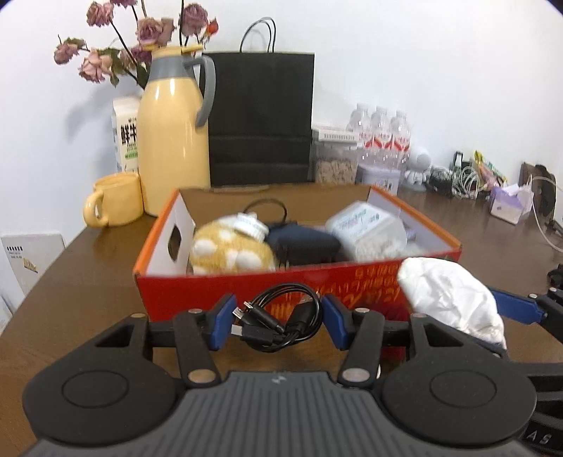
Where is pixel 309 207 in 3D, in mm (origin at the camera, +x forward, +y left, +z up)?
(433, -49, 45)

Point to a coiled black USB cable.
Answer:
[267, 332]

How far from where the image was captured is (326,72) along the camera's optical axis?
59.7cm

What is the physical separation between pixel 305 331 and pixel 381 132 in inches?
26.37

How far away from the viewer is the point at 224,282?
194 millimetres

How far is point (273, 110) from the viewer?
53.2 cm

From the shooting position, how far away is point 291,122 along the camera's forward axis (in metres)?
0.545

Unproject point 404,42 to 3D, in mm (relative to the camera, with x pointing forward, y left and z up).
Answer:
(557, -372, 573)

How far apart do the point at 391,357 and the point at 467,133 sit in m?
0.893

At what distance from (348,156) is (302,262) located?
1.333 ft

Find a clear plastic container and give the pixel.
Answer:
(365, 232)

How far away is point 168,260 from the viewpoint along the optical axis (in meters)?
0.256

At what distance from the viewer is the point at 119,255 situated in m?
0.334

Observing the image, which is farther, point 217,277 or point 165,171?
point 165,171

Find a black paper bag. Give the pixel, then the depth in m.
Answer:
(260,120), 0.541 m

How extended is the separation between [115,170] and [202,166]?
37.8 centimetres

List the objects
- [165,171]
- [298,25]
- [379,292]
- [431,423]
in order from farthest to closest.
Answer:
[298,25], [165,171], [379,292], [431,423]

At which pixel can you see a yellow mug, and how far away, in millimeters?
(116, 206), 401 millimeters

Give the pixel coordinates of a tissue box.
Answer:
(510, 206)

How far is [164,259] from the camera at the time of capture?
24.6 cm

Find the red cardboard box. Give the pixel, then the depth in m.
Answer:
(169,295), 0.191 m

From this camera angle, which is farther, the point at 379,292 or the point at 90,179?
the point at 90,179

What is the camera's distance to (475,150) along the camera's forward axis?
73.1 centimetres
